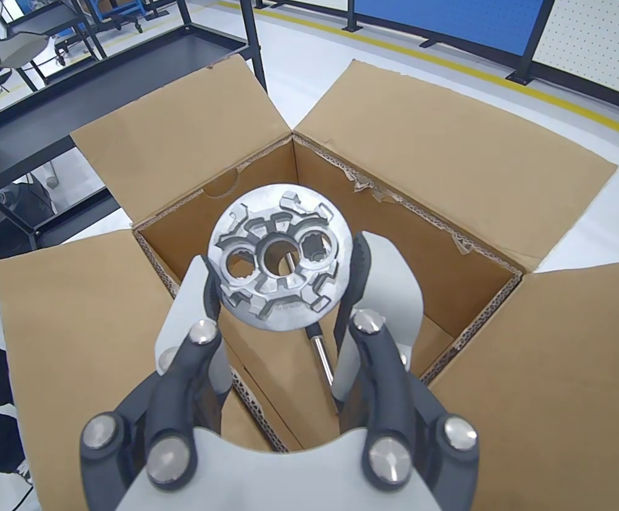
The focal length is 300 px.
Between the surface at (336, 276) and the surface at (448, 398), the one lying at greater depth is the surface at (448, 398).
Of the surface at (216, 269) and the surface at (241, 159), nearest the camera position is the surface at (216, 269).
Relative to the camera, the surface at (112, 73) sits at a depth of 27.5 inches.
